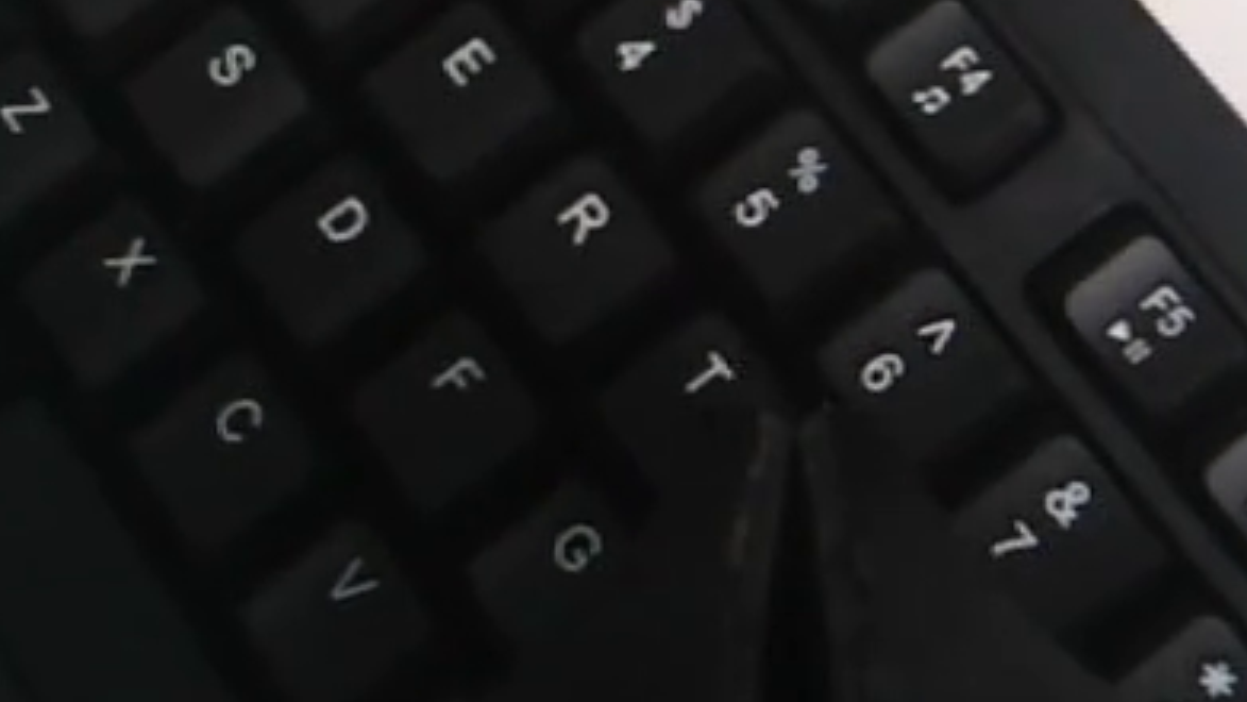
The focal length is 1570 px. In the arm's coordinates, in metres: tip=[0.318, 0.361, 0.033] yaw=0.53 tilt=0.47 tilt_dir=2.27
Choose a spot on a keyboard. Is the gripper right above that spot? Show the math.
Keyboard: pixel (400, 14)
Spot straight below the gripper: (802, 565)
Error right in the picture ≈ -0.040 m
Error up in the picture ≈ 0.052 m
Picture right, in the arm's axes = (cos(yaw), sin(yaw)) = (cos(0.53), sin(0.53)) = (0.863, 0.506)
Picture up, in the arm's axes = (-sin(yaw), cos(yaw)) = (-0.506, 0.863)
Move = error right × picture right + error up × picture up = -0.040 × (0.863, 0.506) + 0.052 × (-0.506, 0.863) = (-0.061, 0.025) m
Target = tip + move = (0.318, 0.361) + (-0.061, 0.025) = (0.257, 0.386) m
Distance to move = √((-0.061)² + 0.025²) = 0.066 m
Lined up (within 0.02 m)? 0.066 ≥ 0.02, so no
